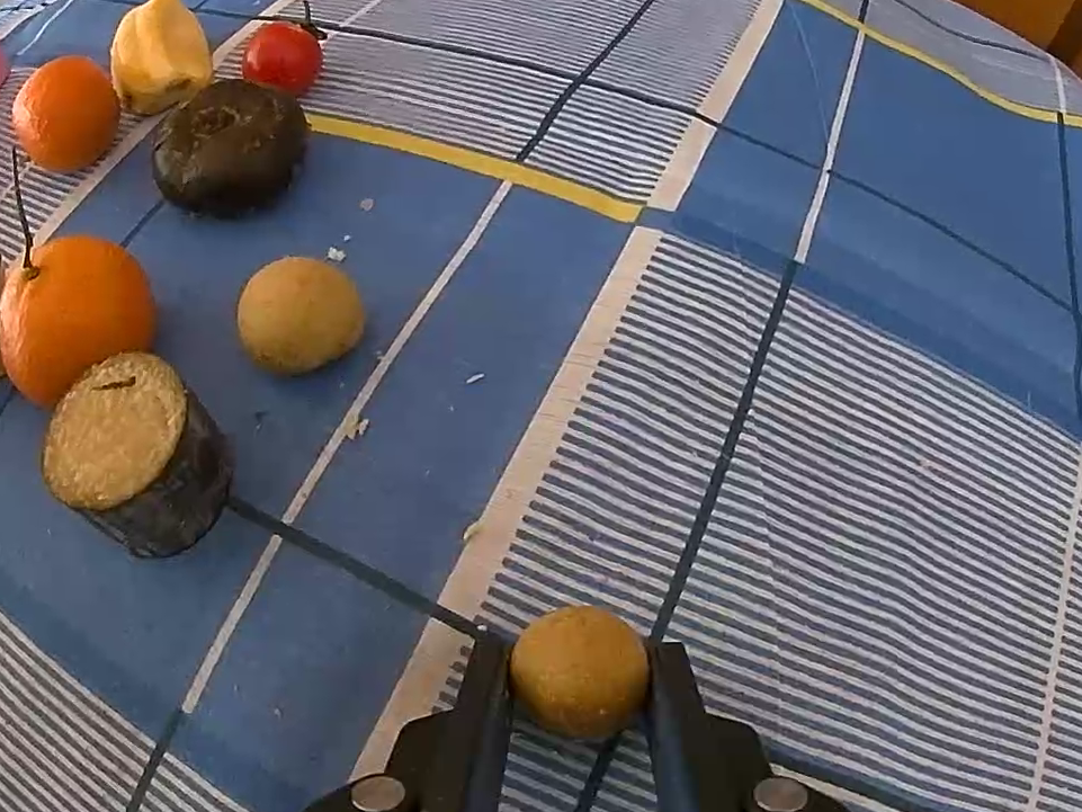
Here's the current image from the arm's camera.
Measured in 3D, the distance from the small yellow-brown round fruit seen at [581, 659] to the small red tomato seen at [282, 54] is 189 millimetres.
For the small yellow-brown round fruit seen at [581, 659], the width is 23 millimetres.
Looking through the camera, the small yellow-brown round fruit seen at [581, 659] is about 108 millimetres away.
